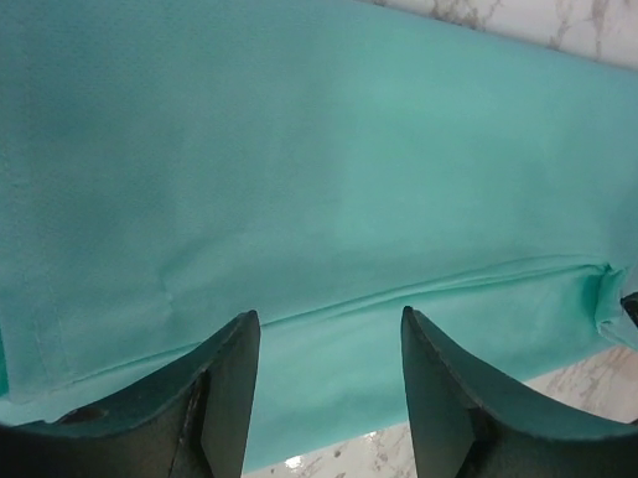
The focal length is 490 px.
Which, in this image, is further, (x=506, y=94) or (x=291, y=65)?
(x=506, y=94)

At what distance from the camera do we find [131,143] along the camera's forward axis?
154mm

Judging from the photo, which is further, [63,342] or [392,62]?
[392,62]

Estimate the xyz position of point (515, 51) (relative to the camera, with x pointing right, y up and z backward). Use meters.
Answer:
(0.089, 0.085, -0.220)

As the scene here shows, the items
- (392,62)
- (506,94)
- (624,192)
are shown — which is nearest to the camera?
(392,62)

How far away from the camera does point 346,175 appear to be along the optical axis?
20.2 cm

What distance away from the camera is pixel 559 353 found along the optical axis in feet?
1.25

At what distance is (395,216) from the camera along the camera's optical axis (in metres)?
0.23

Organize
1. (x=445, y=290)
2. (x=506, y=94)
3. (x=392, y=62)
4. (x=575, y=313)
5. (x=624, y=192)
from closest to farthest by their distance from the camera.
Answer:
(x=392, y=62), (x=506, y=94), (x=445, y=290), (x=624, y=192), (x=575, y=313)

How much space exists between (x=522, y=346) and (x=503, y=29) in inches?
9.02

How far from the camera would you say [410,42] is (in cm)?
19.0

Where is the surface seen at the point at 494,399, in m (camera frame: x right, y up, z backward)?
(0.029, -0.027, -0.079)

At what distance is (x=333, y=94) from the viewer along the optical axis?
0.18m

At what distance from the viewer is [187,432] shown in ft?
0.25

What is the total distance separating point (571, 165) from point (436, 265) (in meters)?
0.10

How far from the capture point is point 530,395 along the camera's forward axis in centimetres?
8.2

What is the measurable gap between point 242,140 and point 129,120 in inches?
1.49

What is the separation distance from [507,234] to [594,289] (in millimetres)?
135

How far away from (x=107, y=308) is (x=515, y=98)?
20.3 centimetres

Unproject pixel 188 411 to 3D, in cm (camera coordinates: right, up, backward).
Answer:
(-2.1, -2.8, -7.8)

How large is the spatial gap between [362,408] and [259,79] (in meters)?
0.19

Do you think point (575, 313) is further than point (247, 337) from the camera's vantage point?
Yes

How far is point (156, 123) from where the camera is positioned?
15.6 centimetres
